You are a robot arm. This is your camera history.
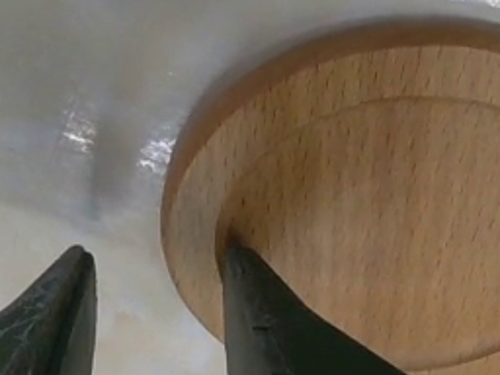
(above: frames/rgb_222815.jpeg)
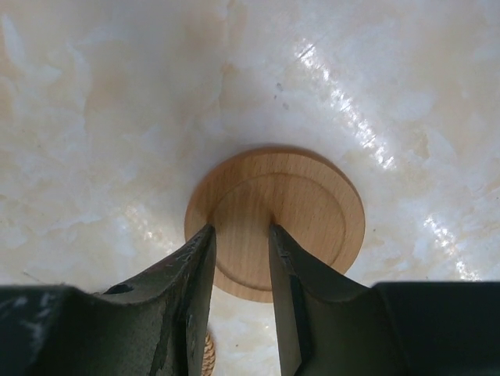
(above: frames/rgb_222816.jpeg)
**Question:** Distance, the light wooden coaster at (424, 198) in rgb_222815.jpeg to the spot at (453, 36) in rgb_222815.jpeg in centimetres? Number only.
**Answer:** 3.1

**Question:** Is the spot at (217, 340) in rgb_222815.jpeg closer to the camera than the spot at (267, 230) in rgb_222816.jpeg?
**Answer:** No.

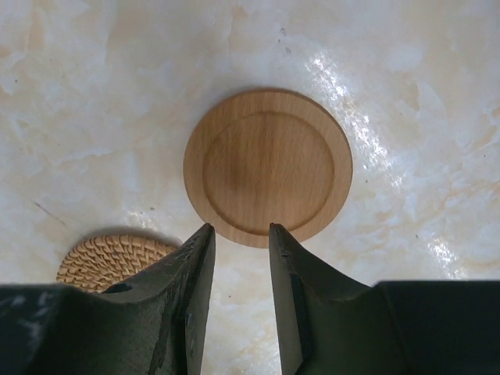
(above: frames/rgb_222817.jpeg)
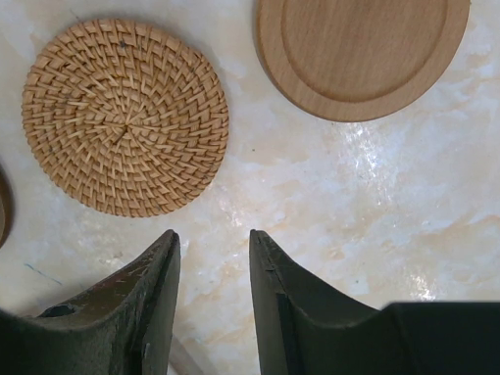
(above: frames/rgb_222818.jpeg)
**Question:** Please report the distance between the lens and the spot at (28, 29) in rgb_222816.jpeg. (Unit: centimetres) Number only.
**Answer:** 11.8

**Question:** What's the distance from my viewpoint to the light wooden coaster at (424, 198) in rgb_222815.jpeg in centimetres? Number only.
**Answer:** 13.7

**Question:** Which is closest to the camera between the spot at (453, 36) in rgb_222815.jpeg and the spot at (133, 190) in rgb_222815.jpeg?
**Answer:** spot at (453, 36) in rgb_222815.jpeg

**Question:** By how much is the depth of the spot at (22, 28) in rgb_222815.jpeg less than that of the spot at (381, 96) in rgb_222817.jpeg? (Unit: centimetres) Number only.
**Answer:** 2.5

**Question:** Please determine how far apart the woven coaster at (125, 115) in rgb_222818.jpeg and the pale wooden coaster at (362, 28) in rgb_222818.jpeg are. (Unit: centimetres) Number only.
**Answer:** 11.4

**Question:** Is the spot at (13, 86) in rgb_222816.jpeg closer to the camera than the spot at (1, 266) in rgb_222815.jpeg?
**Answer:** Yes.

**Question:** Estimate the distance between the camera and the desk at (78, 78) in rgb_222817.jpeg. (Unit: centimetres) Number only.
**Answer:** 15.3

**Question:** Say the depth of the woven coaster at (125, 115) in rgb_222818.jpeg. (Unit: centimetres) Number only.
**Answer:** 18.0

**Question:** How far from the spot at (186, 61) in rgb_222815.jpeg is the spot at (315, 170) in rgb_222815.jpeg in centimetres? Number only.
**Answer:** 2.9

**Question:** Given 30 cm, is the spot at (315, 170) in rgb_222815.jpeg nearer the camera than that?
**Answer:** Yes.

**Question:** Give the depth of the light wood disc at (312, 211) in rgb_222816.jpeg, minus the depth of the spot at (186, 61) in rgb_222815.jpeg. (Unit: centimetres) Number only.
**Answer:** 2.0

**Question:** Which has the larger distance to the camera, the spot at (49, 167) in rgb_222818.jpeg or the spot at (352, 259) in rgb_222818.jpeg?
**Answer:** spot at (352, 259) in rgb_222818.jpeg

